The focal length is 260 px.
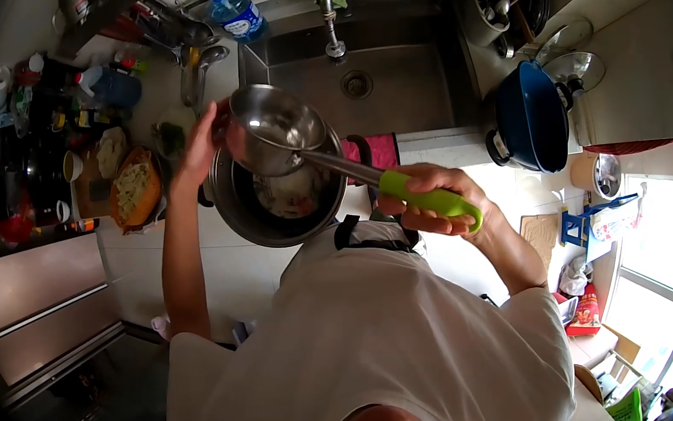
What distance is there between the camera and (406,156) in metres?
0.647

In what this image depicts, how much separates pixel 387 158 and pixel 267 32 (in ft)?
1.644

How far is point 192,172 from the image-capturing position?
1.087 feet

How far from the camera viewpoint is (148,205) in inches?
24.36

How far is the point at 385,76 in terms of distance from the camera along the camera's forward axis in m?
0.999

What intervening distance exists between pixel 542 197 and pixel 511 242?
188.2 cm

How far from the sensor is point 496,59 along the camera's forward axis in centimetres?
57.7

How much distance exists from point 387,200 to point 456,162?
0.464 m

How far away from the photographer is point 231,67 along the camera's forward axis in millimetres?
656

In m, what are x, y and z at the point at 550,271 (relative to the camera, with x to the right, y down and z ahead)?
(1.508, 0.477, 1.371)

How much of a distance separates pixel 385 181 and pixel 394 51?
2.727 feet

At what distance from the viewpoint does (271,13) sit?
594 mm

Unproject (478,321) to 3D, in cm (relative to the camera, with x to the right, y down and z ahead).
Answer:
(16.2, 13.1, 25.2)

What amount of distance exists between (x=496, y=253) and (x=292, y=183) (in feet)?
1.467

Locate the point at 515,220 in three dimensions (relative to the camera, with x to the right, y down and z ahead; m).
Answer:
(1.129, 0.086, 1.381)

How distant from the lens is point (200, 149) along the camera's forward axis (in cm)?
32.6

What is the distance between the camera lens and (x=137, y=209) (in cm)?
60.9

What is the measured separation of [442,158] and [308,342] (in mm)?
559
